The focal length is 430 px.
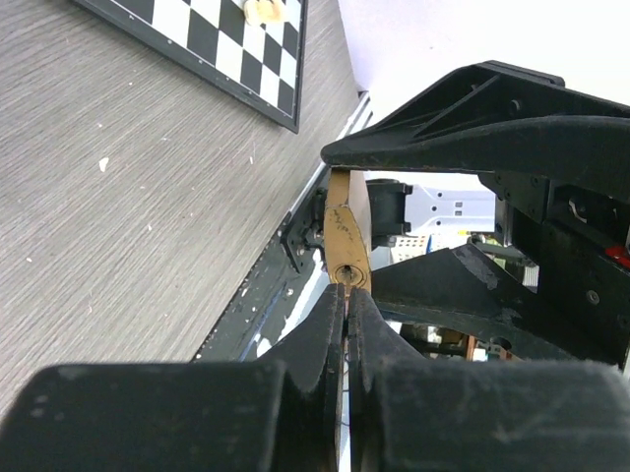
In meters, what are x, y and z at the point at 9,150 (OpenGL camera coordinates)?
(-0.180, 0.050, -0.266)

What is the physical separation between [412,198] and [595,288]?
38.2 cm

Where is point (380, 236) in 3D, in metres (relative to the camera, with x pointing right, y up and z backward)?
(0.086, -0.001, -0.546)

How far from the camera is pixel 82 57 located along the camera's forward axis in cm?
30.3

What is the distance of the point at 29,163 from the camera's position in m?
0.277

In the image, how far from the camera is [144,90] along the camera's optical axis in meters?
0.351

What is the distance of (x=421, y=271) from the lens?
0.704 feet

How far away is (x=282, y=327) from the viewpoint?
0.553 m

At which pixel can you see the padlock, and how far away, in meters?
(346, 241), 0.169 meters

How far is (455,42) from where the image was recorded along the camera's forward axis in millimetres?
676

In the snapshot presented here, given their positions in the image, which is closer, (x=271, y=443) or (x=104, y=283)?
(x=271, y=443)

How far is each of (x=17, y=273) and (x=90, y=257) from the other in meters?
0.048

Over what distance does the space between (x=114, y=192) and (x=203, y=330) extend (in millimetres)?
163

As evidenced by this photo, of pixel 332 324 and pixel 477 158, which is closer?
pixel 332 324

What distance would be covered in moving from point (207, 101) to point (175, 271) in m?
0.164

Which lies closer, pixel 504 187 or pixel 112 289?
pixel 504 187

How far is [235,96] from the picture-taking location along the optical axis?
1.388 feet

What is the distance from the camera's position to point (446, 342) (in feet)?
11.010
